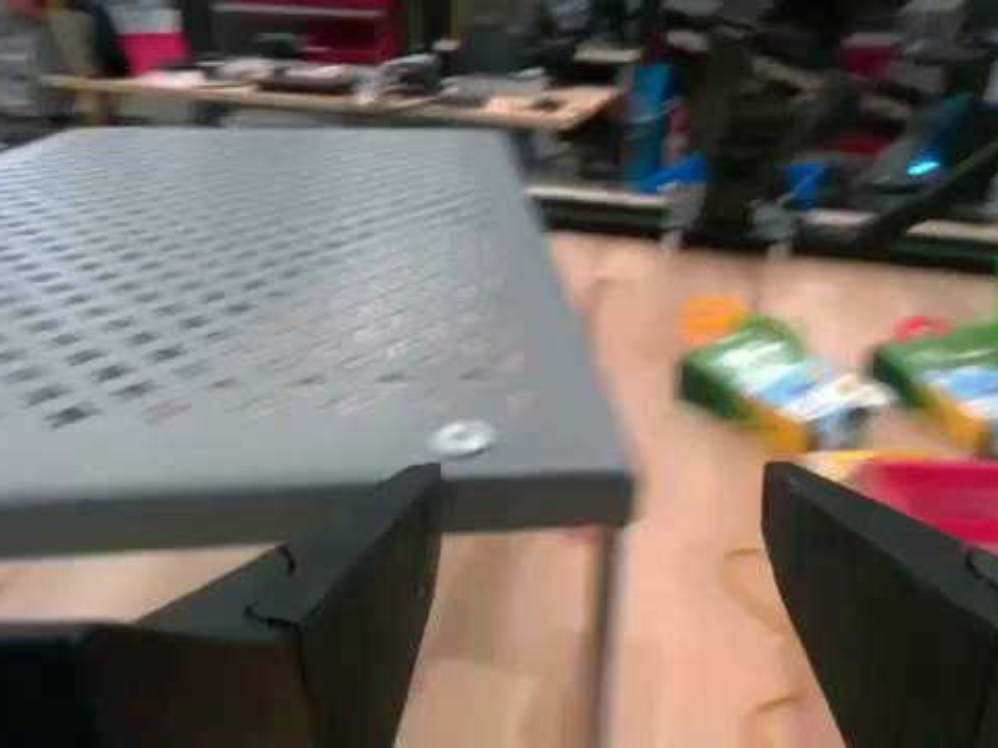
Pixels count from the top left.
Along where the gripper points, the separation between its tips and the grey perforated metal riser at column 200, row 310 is 2.4 in.
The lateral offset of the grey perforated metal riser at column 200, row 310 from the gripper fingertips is 3.7 in to the left.
